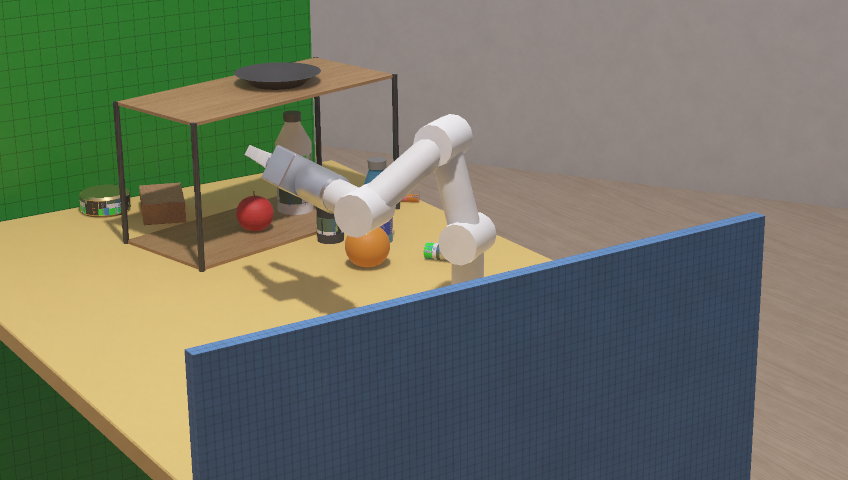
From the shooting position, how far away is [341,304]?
7.879 feet

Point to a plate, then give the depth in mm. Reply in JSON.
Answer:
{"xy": [277, 75], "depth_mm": 2736}

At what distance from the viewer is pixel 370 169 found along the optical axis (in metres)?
2.622

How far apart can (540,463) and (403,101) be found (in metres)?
3.868

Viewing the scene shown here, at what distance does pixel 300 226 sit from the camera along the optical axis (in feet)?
8.948

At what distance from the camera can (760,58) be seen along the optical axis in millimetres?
5246

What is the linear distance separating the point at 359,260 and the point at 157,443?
629 millimetres

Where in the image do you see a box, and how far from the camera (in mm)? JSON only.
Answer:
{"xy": [162, 203], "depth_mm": 2754}

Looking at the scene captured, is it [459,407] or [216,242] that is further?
[216,242]

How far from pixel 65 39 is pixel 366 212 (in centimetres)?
92.2

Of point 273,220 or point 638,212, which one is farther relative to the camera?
point 638,212

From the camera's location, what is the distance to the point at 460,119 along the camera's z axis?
2.286 m

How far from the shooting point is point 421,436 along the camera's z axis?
194.7 cm

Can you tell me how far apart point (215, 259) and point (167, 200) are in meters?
0.237

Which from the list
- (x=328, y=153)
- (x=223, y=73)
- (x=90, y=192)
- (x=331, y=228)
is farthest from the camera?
(x=328, y=153)

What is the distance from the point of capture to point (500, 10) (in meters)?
5.584

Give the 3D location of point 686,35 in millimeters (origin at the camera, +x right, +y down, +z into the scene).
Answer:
(844, -658, 5329)

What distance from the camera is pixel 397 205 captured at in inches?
111.07

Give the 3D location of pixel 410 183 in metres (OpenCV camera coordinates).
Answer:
(-0.018, -0.076, 2.228)
